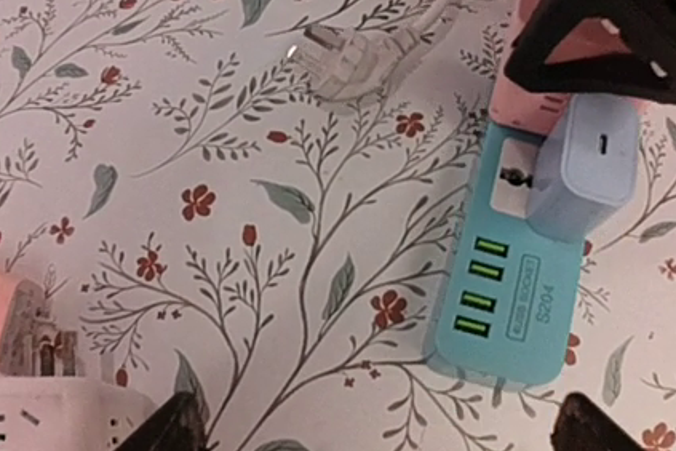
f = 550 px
### For the pink adapter at (518, 109) and the pale blue adapter at (585, 170), which is closer to the gripper's fingertips?
The pale blue adapter.

### Hey, can you tell whether the teal power strip is left or right of the gripper in this picture?
Right.

### Would the fingertips move past the teal power strip with the gripper advancing 3.3 cm?
No.

### To place the teal power strip at the pink adapter at (518, 109), would a person move it down or up in the picture?
Up.

